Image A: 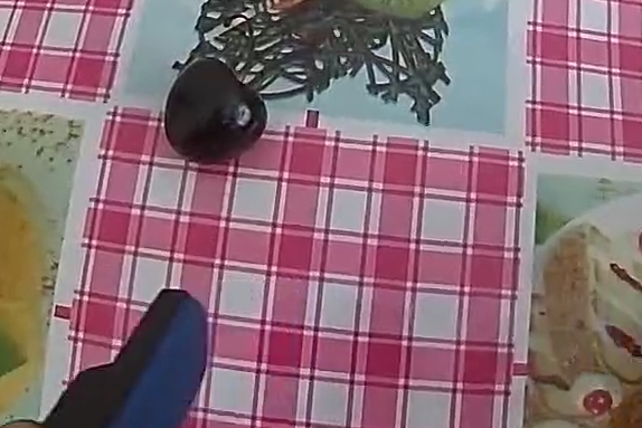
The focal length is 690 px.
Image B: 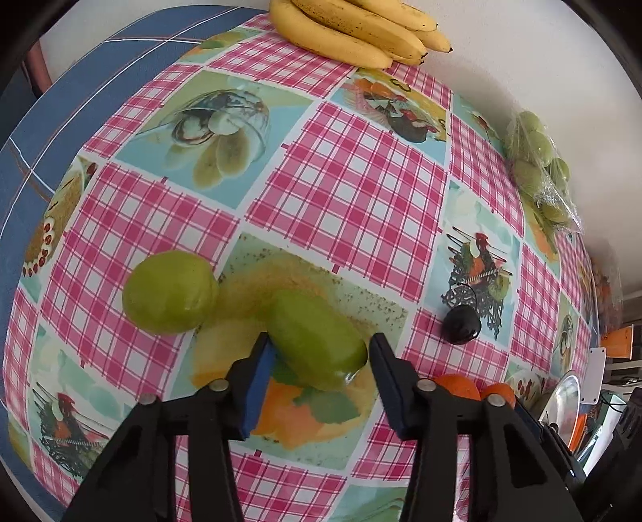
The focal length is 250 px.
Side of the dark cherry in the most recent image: right.
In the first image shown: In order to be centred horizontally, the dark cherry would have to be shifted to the right.
